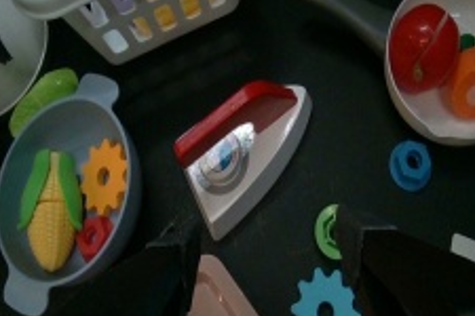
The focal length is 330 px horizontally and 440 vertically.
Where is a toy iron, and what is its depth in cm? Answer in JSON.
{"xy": [239, 148], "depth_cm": 26.5}
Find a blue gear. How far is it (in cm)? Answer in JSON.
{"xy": [319, 312], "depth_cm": 25.7}
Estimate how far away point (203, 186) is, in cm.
26.8
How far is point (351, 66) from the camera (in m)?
0.30
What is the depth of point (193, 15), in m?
0.31
